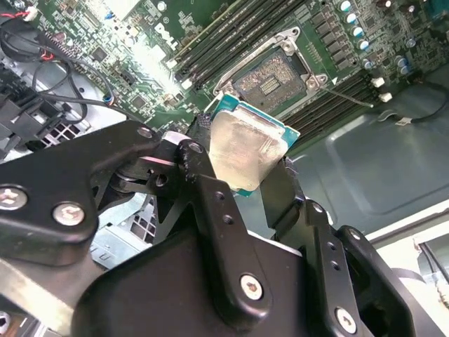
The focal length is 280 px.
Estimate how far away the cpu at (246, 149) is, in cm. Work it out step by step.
True size ~ 4.0 cm
Edges: (210, 129), (274, 165)
Size in the image = sqrt((274 - 210)**2 + (165 - 129)**2) = 73 px
Depth = focal length * true size / size in the image = 280 * 4.0 / 73 = 15.3 cm
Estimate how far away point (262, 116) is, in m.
0.139
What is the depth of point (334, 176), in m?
0.276
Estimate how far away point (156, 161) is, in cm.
10.4
